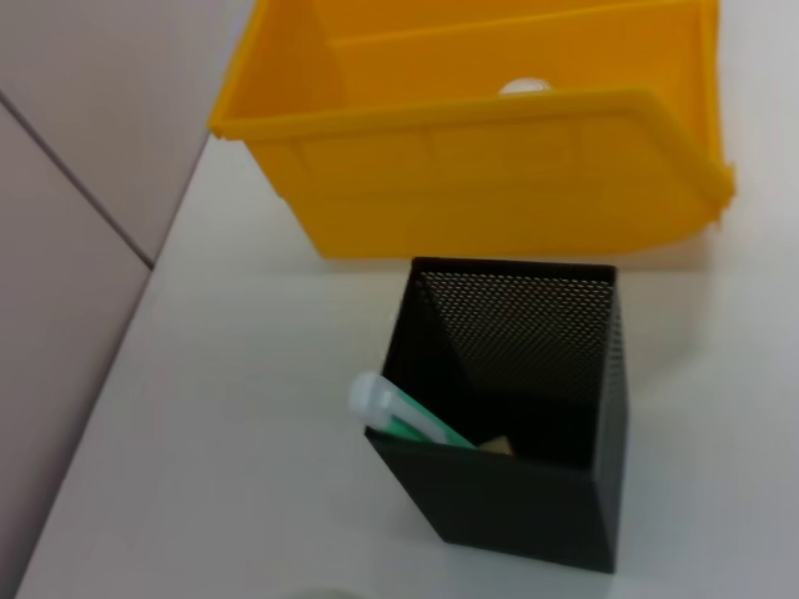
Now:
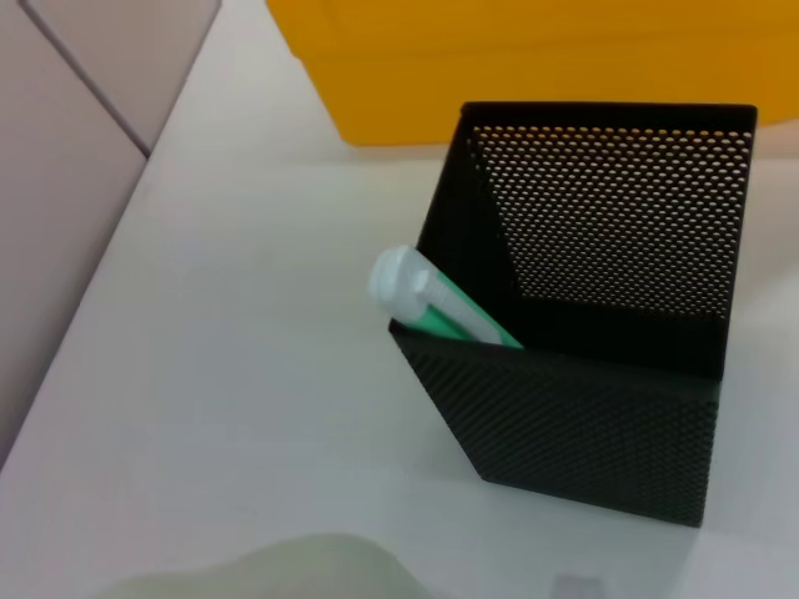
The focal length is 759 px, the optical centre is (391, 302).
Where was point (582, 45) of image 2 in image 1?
[506, 190]
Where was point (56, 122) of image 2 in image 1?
[78, 251]
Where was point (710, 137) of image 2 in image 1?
[589, 284]
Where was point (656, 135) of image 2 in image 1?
[551, 282]
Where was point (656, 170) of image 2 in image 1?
[555, 303]
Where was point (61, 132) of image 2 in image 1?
[82, 259]
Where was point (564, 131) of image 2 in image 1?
[487, 277]
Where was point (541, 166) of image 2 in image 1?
[473, 298]
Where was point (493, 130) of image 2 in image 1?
[436, 275]
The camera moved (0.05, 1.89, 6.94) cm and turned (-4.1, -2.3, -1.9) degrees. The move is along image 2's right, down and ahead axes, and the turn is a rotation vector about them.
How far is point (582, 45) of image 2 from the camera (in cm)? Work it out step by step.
Same point in image 1: (506, 190)
Lens distortion: small
Without the rotation = (506, 190) rotated by (4.1, 2.3, 1.9) degrees = (544, 137)
Parallax in y = 137 − 45 = 92 px
Pixels from centre = 137 − 302 = -165 px
Depth = (focal length × move down − pixels from centre × move ahead) / parallax = (759 × 1.89 − (-165) × 6.94) / 92 = (1434.51 − (-1145.1)) / 92 = 2579.61 / 92 = 28.0 cm
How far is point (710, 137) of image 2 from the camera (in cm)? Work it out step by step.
Same point in image 1: (589, 284)
Lens distortion: small
Without the rotation = (589, 284) rotated by (4.1, 2.3, 1.9) degrees = (624, 236)
Parallax in y = 236 − 137 = 99 px
Pixels from centre = 236 − 302 = -66 px
Depth = (focal length × move down − pixels from centre × move ahead) / parallax = (759 × 1.89 − (-66) × 6.94) / 99 = (1434.51 − (-458.04)) / 99 = 1892.55 / 99 = 19.1 cm
